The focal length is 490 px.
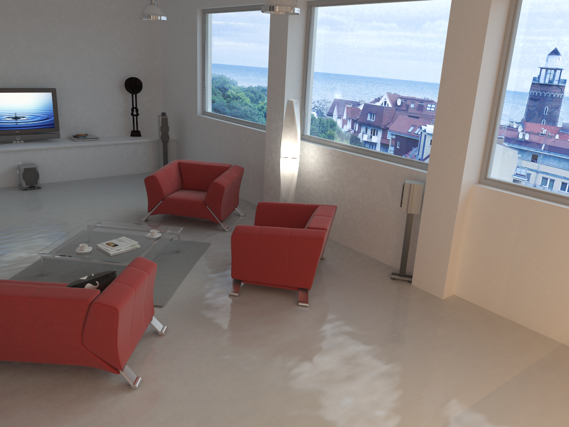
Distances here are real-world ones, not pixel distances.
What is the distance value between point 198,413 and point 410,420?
144cm

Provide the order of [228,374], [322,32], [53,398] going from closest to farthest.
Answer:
1. [53,398]
2. [228,374]
3. [322,32]

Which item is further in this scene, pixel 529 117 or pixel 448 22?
pixel 448 22

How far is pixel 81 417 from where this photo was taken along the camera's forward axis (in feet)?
10.6

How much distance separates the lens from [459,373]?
3.88 m

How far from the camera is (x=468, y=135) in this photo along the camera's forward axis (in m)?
4.58

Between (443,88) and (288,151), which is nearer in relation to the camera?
(443,88)

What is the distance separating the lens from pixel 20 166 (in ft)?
26.4

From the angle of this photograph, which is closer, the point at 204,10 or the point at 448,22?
the point at 448,22

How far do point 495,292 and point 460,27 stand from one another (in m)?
2.52

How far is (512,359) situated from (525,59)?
2.62 metres

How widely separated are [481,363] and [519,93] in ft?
7.93

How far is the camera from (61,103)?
892 centimetres

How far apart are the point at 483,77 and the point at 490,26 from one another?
16.6 inches

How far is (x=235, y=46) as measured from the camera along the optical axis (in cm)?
794

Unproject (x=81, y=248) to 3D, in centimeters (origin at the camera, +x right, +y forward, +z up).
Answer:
(-208, 504, -36)

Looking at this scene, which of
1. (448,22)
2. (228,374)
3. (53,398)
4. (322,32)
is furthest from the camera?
(322,32)

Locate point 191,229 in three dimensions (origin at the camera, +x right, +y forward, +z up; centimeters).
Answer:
(-126, 668, -22)

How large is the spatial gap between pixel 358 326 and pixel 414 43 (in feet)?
9.98

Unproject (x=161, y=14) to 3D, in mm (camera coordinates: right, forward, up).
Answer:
(-1735, 6980, 2814)

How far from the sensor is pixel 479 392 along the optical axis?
366 cm

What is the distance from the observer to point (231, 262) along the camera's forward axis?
195 inches

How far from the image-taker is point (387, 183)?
18.7 ft
